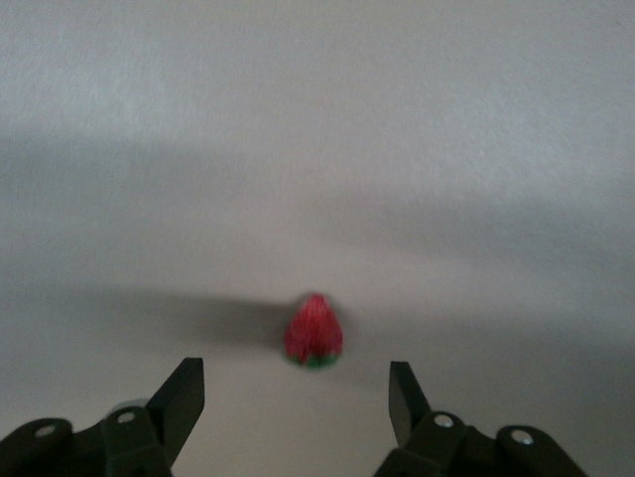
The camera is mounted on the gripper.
**Question:** how much to nudge the hand left or right for the small red strawberry at [314, 333]
In m, please.
**Answer:** 0.007 metres to the right

**Question:** Where does the small red strawberry at [314, 333] lie vertically with respect to the gripper's line of approach, according to the wrist camera, in m?
**Answer:** 0.010 metres up

**Question:** Give the along-axis distance from the fingertip plane to the small red strawberry at [314, 333]. In m, please.
**Answer:** Roughly 0.044 metres

